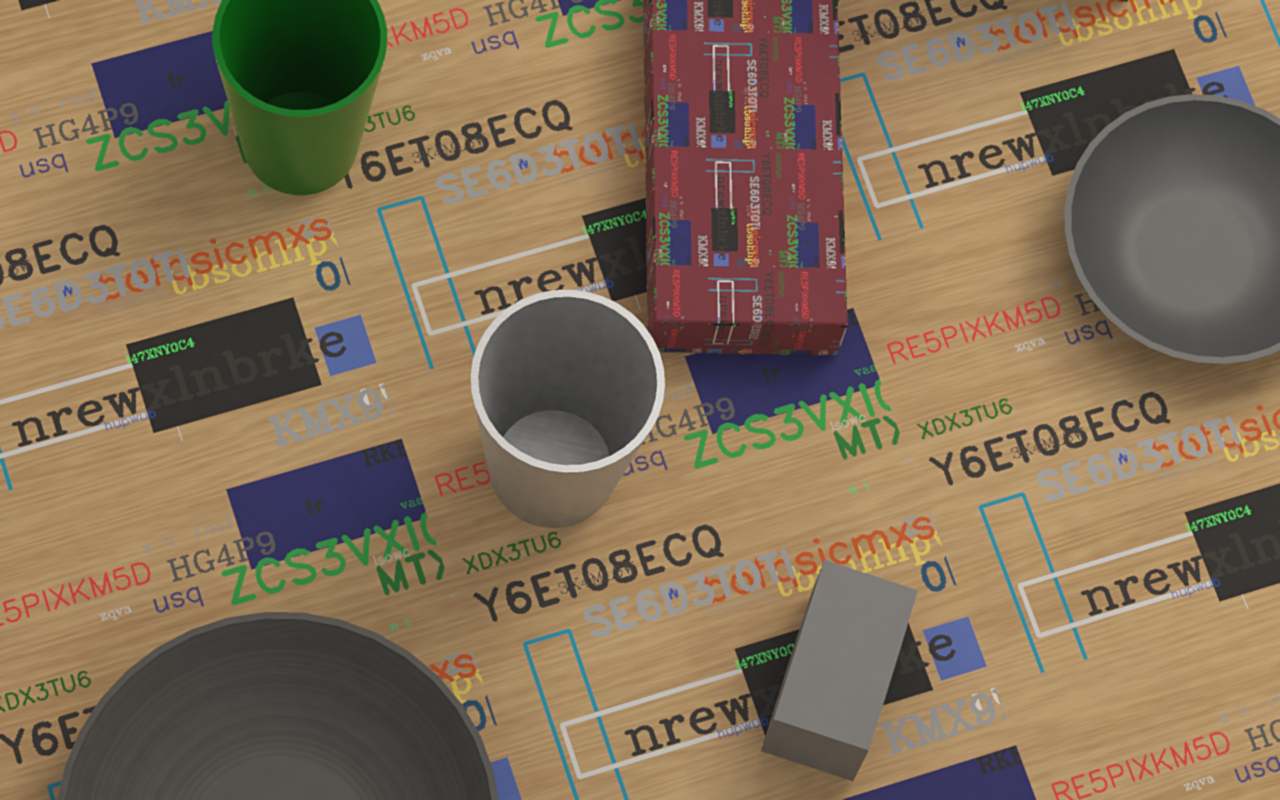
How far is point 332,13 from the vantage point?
1789mm

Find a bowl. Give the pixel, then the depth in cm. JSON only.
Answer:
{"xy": [1183, 227], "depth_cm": 186.7}

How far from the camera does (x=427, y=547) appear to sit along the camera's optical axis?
1792 millimetres

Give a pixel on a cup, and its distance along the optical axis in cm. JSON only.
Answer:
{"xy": [300, 75], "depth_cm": 184.3}

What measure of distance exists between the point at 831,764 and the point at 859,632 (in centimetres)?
6.2

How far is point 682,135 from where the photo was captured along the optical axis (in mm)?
1824

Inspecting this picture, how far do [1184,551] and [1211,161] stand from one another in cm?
18.6

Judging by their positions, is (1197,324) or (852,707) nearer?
(852,707)

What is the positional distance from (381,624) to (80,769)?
15.2 cm

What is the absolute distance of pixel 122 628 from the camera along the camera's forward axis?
69.67 inches

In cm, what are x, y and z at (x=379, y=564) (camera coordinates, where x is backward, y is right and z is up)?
(-178.8, -11.4, -7.2)

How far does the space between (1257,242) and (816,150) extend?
0.691 ft

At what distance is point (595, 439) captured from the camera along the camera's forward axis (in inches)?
71.30

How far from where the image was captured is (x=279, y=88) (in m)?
1.849

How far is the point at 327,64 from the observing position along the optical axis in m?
1.829

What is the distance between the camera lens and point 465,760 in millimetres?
1725

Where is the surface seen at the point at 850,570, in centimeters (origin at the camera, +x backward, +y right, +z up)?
(-174.8, 9.0, -7.3)

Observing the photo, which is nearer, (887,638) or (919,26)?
(887,638)
